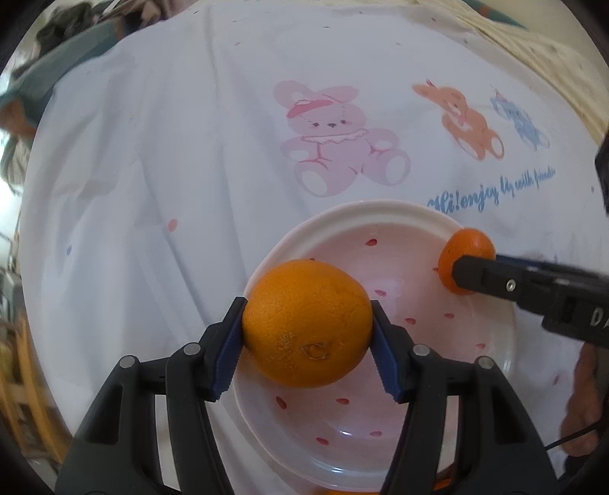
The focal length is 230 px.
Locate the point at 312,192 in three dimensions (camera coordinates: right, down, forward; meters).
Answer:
(0.005, -0.041, 0.181)

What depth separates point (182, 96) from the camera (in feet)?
0.683

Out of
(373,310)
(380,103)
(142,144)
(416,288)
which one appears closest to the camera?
(373,310)

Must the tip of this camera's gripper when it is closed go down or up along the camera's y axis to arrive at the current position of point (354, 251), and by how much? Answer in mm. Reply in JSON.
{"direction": "up", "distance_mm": 30}

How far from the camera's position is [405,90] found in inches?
8.77

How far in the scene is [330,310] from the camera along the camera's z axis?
0.089m

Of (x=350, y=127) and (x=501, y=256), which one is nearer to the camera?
(x=501, y=256)

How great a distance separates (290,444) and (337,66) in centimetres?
37.6

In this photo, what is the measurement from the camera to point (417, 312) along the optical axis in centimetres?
15.0

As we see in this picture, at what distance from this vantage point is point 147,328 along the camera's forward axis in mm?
125

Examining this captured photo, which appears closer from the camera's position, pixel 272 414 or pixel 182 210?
pixel 272 414

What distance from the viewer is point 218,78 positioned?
0.217m

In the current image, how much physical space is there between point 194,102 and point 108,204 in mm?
142

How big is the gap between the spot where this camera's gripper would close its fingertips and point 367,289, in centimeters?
4.9

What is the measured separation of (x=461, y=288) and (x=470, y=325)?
0.167ft

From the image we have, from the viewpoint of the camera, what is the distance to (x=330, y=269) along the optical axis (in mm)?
103

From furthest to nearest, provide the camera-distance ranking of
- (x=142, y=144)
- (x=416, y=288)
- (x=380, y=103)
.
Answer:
(x=380, y=103) → (x=142, y=144) → (x=416, y=288)

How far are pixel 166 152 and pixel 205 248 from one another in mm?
113

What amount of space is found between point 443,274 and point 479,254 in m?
0.027

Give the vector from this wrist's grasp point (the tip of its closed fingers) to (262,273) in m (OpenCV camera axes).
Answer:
(-0.026, -0.017, 0.006)

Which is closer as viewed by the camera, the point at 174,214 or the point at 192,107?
the point at 174,214

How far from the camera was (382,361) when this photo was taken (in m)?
0.081

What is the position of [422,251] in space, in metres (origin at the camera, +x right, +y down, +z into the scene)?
(0.086, 0.006, 0.159)

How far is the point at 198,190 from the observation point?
172 mm

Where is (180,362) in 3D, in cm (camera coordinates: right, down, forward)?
(-4.2, 4.0, 6.4)

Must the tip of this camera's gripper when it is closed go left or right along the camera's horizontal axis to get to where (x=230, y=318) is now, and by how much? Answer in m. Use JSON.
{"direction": "left", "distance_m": 0.032}

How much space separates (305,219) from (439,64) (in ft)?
1.219
